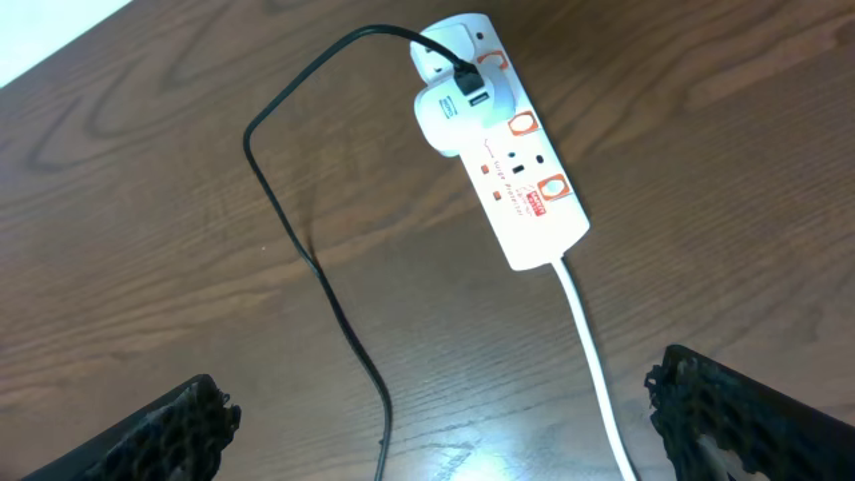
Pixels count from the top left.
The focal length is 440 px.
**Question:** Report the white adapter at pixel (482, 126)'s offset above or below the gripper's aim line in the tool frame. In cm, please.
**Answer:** up: 1.7 cm

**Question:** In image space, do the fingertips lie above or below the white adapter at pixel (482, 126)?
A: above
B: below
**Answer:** B: below

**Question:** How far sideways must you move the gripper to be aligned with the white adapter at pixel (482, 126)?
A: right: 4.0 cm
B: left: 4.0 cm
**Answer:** A: right: 4.0 cm

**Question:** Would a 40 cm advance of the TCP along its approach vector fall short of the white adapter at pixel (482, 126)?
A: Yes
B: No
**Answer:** B: No

